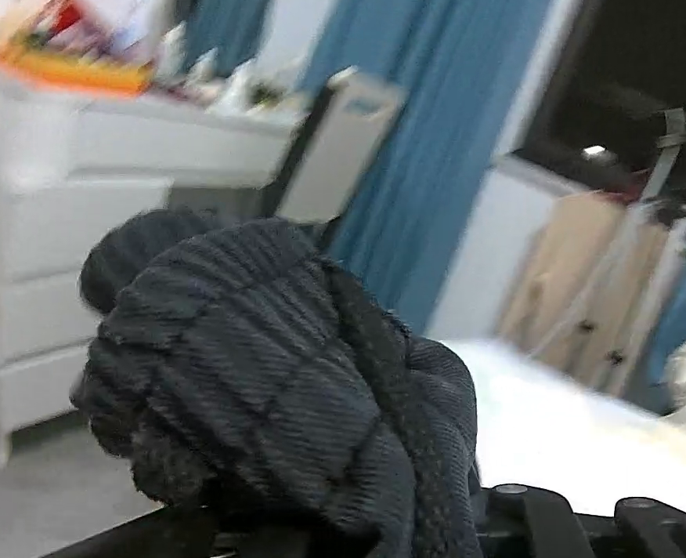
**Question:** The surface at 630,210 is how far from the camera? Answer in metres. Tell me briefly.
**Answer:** From the lens, the surface at 630,210 is about 1.415 metres away.

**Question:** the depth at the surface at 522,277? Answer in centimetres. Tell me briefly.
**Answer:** Seen from the camera, the surface at 522,277 lies at a depth of 171.4 centimetres.

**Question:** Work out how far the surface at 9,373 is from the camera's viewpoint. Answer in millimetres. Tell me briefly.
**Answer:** In this image, the depth of the surface at 9,373 is roughly 1032 millimetres.

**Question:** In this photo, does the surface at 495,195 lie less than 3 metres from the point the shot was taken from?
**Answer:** yes

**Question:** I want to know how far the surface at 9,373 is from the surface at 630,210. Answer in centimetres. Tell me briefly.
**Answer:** The surface at 9,373 and the surface at 630,210 are 152.6 centimetres apart.

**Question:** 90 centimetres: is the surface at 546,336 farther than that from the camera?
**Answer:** yes

